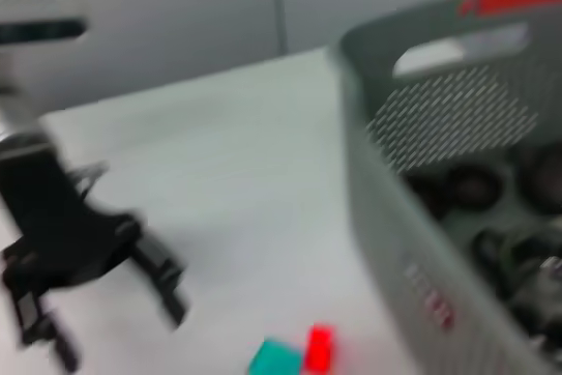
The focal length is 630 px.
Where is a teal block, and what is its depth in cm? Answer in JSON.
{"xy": [275, 358], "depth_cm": 44.1}
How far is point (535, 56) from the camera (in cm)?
51.0
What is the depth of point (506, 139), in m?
0.558
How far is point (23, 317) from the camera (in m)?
0.382
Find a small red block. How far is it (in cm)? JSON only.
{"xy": [319, 354], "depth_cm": 43.7}
